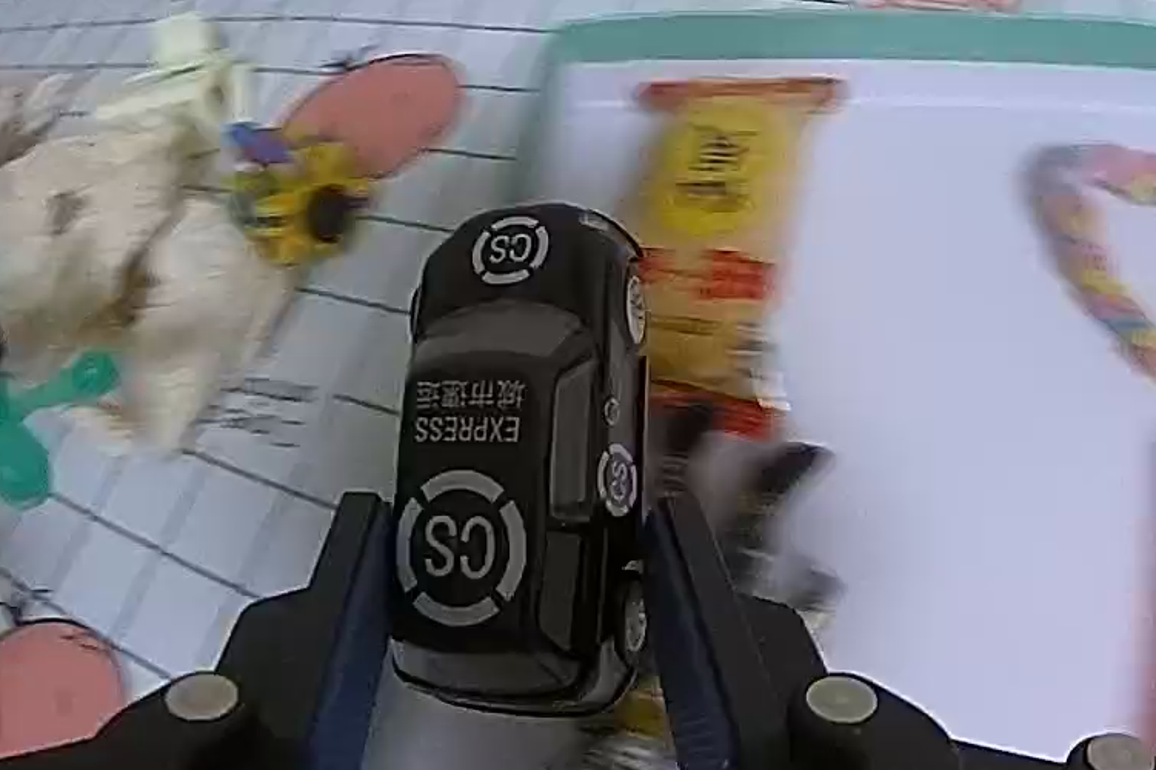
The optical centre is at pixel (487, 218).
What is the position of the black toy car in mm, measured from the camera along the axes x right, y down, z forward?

(1, 18, 115)

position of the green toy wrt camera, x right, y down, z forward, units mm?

(-101, 37, 177)

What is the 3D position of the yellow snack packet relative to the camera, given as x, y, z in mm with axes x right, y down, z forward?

(50, -20, 222)

